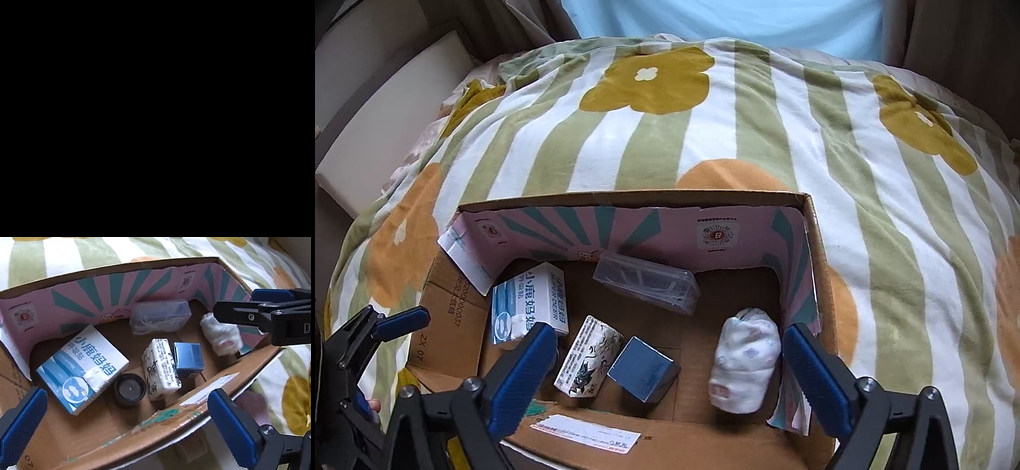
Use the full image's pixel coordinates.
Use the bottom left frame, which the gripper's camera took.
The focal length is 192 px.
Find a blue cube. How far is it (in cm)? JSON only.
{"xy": [188, 359], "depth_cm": 22.6}
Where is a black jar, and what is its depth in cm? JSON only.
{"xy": [129, 390], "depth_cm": 20.3}
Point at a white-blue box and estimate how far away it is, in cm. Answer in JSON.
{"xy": [83, 368], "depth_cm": 19.8}
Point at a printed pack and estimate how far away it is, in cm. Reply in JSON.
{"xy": [160, 368], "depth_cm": 20.2}
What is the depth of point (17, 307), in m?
0.176
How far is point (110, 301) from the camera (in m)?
0.237
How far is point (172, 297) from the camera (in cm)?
28.0
